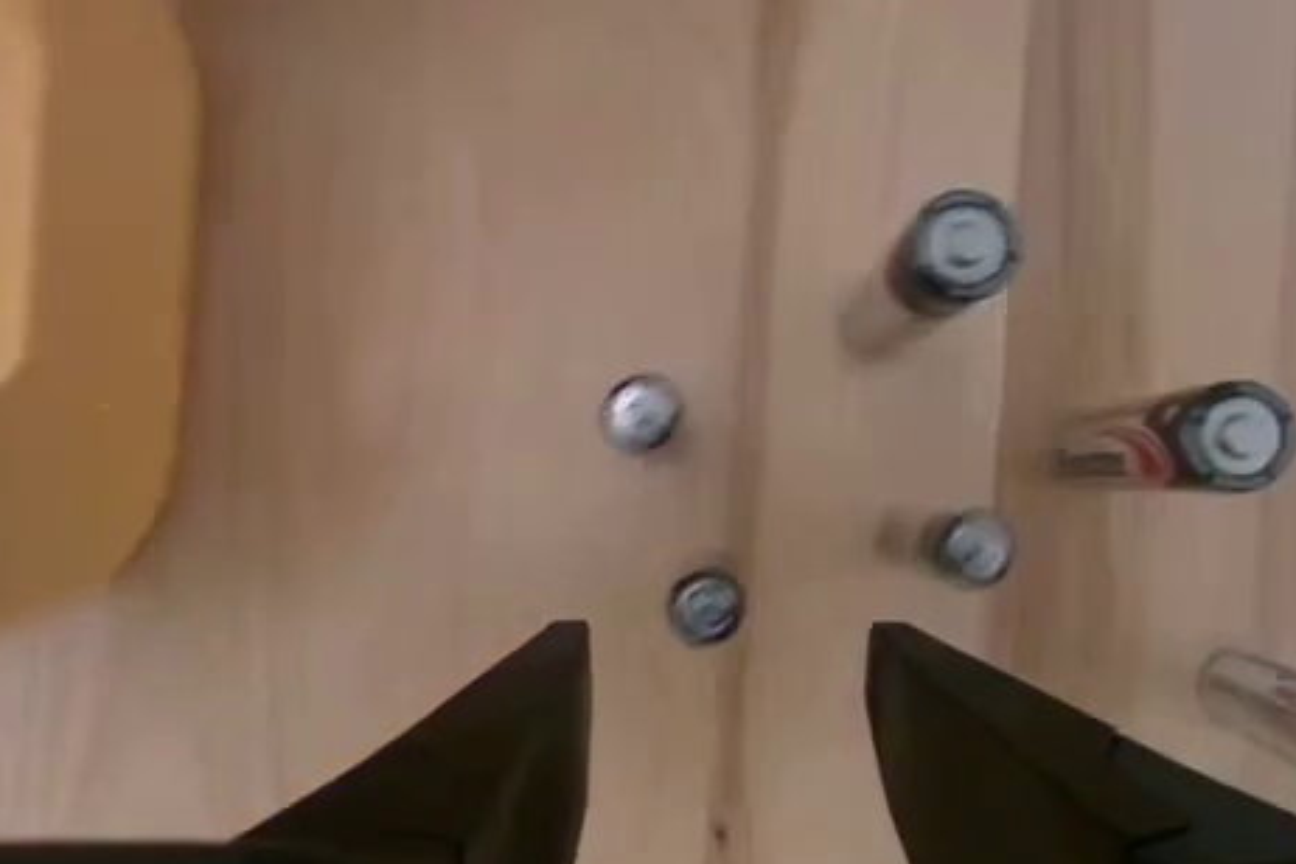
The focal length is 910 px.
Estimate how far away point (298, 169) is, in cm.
16.5
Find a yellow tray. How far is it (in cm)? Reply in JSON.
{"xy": [4, 366], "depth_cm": 11.9}
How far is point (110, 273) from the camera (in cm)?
14.0
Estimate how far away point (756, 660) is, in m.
0.163
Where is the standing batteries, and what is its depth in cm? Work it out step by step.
Pixel: (705, 607)
Endpoints: (668, 620), (745, 594)
Span in pixels = sqrt((745 - 668)^2 + (620 - 594)^2) = 81 px
Physical span: about 1.4 cm
Depth = focal length * physical span / span in pixels = 910 * 1.4 / 81 = 15.7 cm
